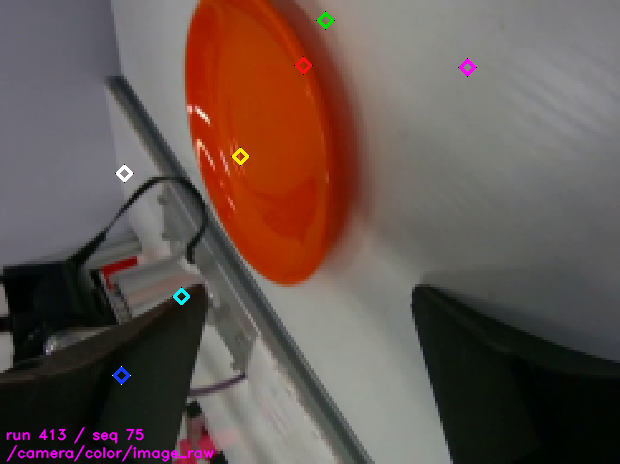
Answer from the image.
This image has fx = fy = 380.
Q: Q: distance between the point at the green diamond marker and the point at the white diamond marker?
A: Approximately 50.2 cm.
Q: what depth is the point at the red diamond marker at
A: Approximately 14.7 cm.
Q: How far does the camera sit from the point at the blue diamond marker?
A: Approximately 8.3 cm.
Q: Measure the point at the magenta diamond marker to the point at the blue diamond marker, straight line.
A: Approximately 12.0 cm.
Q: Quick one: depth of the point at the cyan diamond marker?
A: Approximately 12.8 cm.
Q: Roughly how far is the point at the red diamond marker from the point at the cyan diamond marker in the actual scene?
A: Approximately 9.7 cm.
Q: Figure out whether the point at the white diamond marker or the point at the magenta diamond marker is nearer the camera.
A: The point at the magenta diamond marker.
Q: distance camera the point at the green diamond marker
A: Approximately 14.7 cm.
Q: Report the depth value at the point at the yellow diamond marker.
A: Approximately 23.2 cm.
